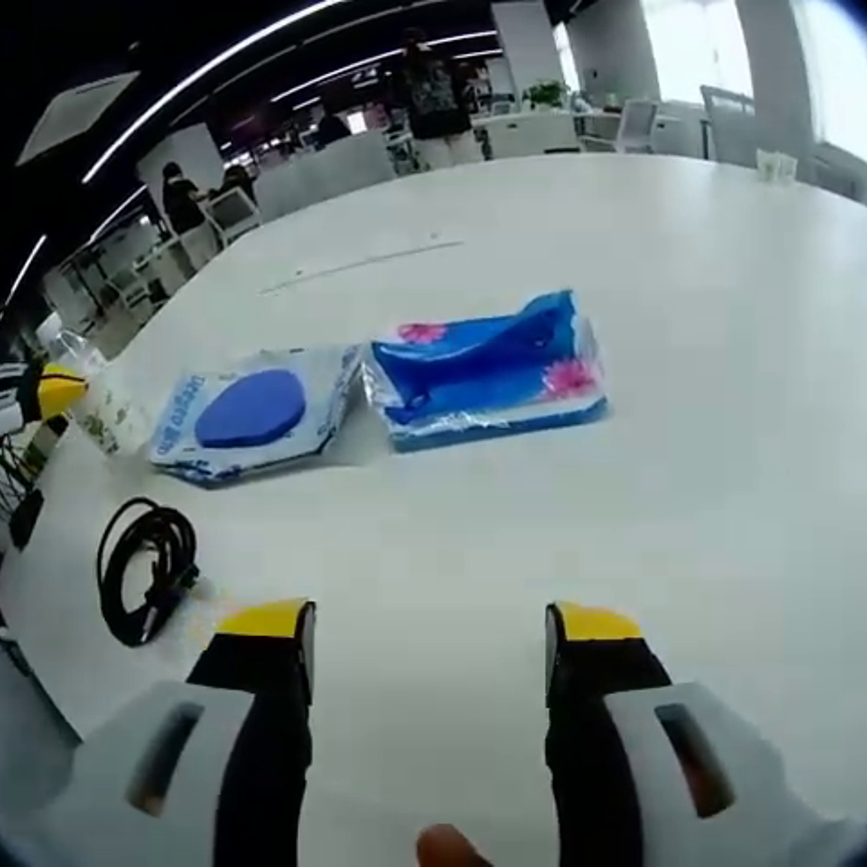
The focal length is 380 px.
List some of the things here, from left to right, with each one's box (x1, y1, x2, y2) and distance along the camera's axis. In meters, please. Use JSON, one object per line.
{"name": "coiled black cable", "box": [96, 497, 199, 647], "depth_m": 0.222}
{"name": "office chair", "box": [108, 267, 155, 325], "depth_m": 3.388}
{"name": "blue tissue pack", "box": [146, 345, 359, 486], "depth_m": 0.266}
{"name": "office chair", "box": [206, 186, 262, 247], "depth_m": 2.321}
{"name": "blue tissue pack", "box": [363, 291, 607, 452], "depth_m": 0.222}

